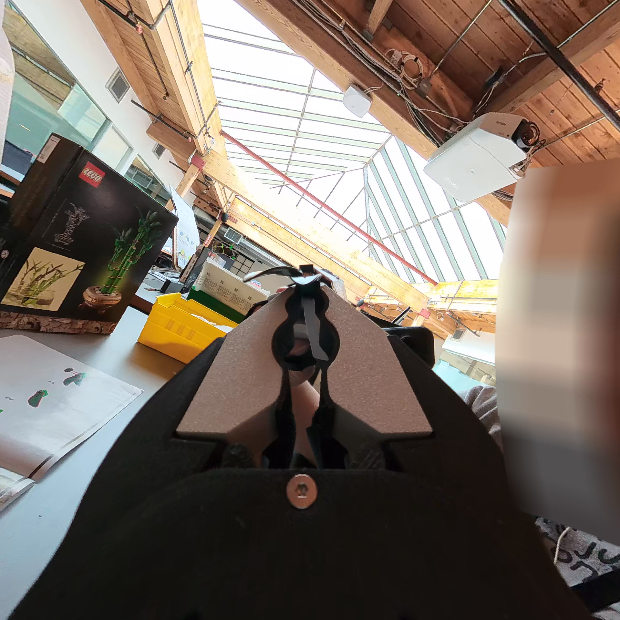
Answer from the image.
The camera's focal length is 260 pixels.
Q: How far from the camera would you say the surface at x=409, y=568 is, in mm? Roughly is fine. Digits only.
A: 41
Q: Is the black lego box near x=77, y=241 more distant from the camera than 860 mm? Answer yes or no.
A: No.
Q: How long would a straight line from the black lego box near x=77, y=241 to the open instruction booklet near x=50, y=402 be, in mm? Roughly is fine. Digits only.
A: 231
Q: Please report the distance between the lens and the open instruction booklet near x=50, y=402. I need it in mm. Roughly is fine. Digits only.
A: 278
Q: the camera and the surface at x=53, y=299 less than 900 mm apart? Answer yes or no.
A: Yes.
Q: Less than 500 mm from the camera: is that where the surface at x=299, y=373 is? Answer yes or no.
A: Yes.
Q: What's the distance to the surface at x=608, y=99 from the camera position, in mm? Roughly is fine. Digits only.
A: 1901
